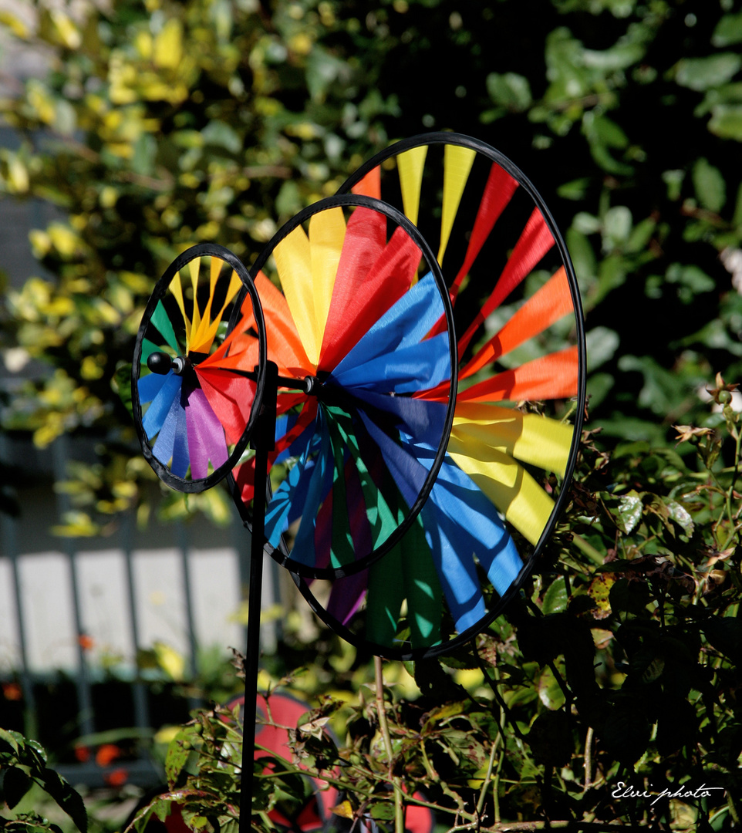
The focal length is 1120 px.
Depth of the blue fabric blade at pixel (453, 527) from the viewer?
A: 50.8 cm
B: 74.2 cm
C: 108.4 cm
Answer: B
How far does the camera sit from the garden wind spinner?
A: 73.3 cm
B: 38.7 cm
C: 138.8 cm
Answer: A
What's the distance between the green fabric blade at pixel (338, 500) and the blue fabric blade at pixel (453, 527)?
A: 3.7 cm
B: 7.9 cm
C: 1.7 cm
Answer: B
